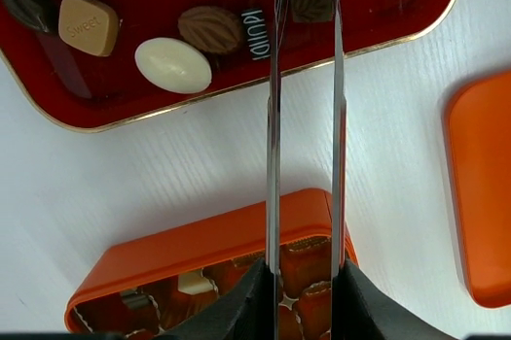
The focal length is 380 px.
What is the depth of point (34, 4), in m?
0.191
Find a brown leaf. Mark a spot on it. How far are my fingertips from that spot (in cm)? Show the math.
Where the fingertips would meet: at (303, 267), depth ≈ 14.9 cm
Brown leaf: at (211, 27), depth ≈ 19.8 cm
Ahead = object depth − fingertip depth = 19.8 − 14.9 = 4.9 cm
Right of the fingertips ≈ -4.9 cm
Down from the fingertips ≈ -11.9 cm
Total distance = √(ahead² + right² + down²) = √(4.9² + (-4.9)² + (-11.9)²) = 13.8 cm
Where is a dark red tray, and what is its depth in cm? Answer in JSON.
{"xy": [389, 15], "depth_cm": 21.2}
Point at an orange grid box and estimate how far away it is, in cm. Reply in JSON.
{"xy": [195, 243], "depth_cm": 24.0}
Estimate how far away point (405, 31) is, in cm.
20.5
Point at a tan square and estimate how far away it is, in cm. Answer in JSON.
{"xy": [89, 24], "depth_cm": 19.6}
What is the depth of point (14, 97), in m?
0.223
